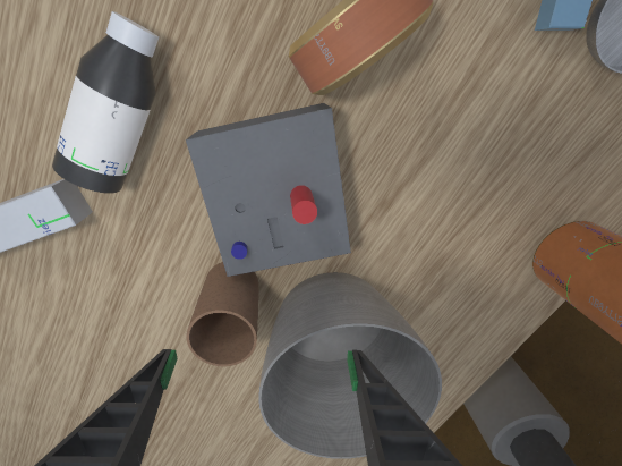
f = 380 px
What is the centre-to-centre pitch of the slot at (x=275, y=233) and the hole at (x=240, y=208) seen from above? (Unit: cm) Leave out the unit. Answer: 3.3
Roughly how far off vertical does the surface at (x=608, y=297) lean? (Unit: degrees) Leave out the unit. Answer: 0
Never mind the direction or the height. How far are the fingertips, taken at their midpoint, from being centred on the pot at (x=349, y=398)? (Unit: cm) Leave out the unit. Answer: 15.0
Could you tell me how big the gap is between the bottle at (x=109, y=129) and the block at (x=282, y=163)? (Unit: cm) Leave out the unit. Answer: 3.3
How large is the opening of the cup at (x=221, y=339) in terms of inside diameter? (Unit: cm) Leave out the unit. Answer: 4.9
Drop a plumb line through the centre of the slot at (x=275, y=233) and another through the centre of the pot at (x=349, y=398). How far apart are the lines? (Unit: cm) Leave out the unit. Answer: 12.5
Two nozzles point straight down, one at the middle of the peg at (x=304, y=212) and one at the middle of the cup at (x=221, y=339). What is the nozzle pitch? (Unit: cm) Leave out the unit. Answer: 11.7
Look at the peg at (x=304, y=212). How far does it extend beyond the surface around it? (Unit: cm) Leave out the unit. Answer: 3.7
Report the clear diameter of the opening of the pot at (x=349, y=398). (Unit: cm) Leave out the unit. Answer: 13.6
